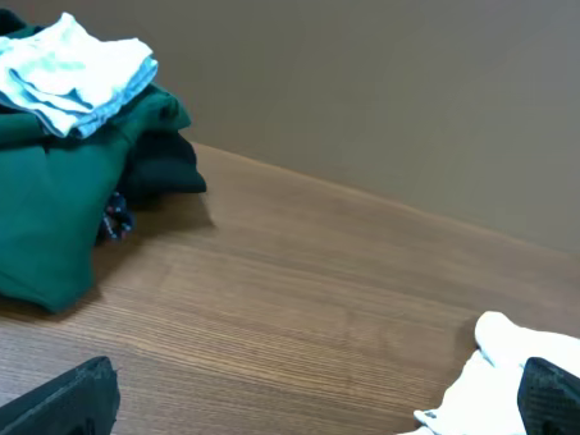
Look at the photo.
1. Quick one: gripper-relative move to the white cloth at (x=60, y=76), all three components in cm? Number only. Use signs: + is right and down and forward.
(-20.4, -4.0, 27.1)
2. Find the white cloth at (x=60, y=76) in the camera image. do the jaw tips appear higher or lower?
lower
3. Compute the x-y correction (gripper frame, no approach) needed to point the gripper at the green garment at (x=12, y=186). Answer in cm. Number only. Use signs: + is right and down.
(-21.4, 2.5)
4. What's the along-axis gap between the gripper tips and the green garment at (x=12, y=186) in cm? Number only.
19.8
